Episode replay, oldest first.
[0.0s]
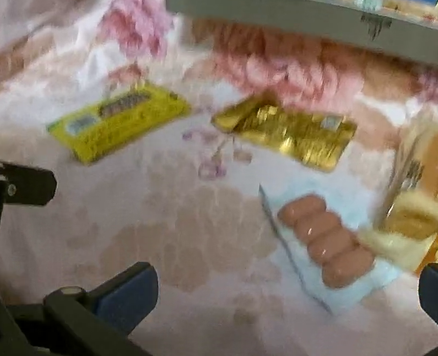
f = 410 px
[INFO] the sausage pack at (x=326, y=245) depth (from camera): 8.9 in
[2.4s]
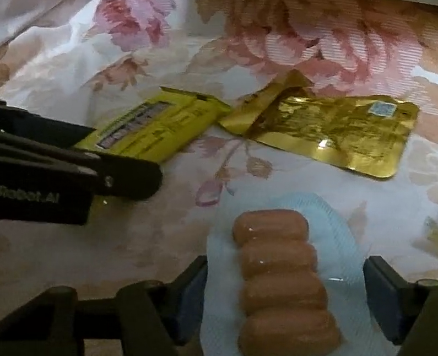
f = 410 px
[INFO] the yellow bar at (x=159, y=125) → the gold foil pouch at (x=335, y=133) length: 3.8 in
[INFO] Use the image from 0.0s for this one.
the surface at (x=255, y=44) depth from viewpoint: 14.6 in
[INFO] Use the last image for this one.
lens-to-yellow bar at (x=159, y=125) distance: 8.8 in
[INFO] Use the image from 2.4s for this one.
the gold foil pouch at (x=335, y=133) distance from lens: 8.2 in
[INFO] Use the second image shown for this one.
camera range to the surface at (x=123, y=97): 11.1 in
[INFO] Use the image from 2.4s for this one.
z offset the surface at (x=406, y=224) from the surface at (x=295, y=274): 1.6 in
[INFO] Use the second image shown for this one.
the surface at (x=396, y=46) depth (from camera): 9.5 in
